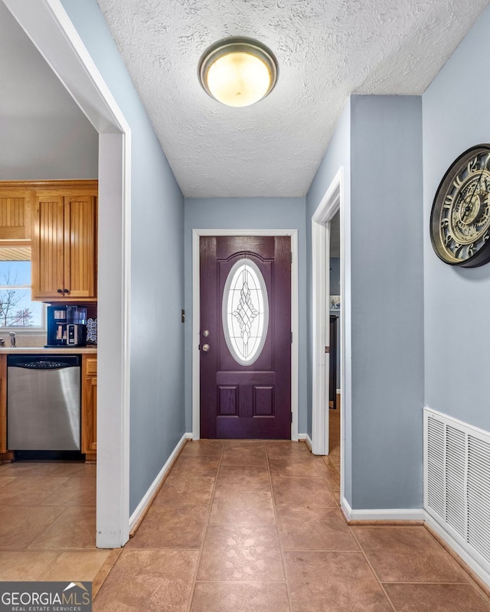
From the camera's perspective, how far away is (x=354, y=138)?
219 cm

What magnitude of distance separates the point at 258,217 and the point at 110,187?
2139mm

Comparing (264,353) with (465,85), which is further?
(264,353)

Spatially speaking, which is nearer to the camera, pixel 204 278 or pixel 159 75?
pixel 159 75

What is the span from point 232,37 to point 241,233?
2.17m

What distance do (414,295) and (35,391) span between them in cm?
289

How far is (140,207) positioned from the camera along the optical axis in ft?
7.39

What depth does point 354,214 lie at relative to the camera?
2176 millimetres

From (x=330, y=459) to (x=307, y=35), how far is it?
2.97 metres

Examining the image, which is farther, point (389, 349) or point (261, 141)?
point (261, 141)

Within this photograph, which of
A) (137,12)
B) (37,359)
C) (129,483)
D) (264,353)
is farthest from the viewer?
(264,353)

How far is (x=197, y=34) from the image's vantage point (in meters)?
1.72

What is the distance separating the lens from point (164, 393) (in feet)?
9.36

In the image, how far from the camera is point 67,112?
2.61 metres

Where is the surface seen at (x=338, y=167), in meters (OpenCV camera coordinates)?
(0.62, -0.92, 2.51)

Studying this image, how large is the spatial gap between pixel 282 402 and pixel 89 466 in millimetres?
1840

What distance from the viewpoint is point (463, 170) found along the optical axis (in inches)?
70.8

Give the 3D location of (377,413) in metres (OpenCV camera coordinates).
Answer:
(0.75, 0.61, 2.16)

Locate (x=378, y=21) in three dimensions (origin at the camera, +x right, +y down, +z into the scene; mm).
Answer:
(587, -1253, 1663)

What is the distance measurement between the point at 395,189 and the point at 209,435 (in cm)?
283

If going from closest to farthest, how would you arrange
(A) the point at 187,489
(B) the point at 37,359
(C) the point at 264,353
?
(A) the point at 187,489, (B) the point at 37,359, (C) the point at 264,353

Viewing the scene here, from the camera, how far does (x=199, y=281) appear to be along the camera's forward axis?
386cm

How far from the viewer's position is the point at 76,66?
1452 millimetres
